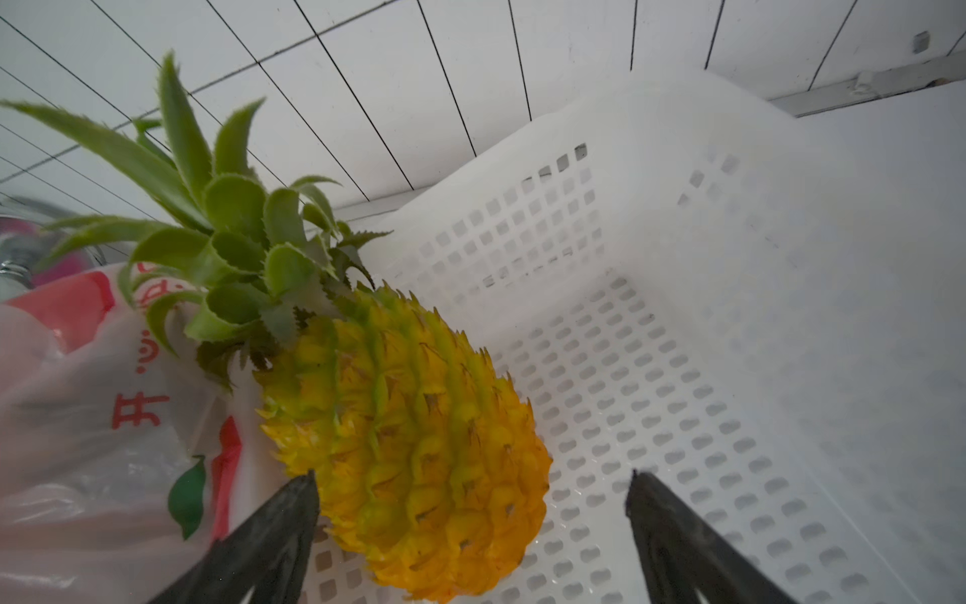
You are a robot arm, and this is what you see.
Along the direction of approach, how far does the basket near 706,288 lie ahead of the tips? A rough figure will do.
4 inches
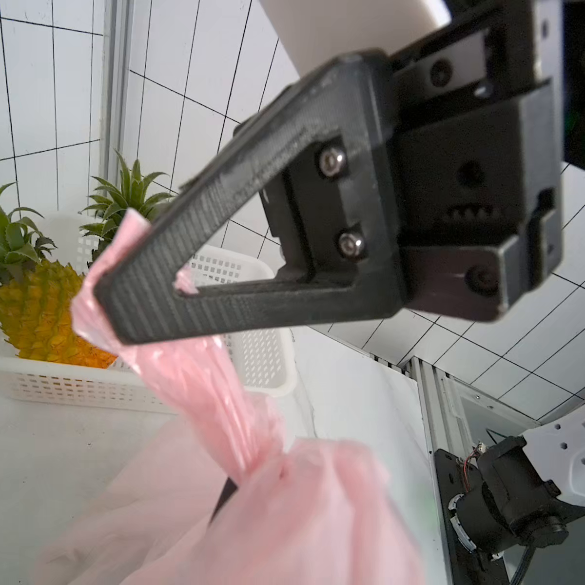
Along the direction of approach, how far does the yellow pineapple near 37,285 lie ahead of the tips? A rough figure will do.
9 inches
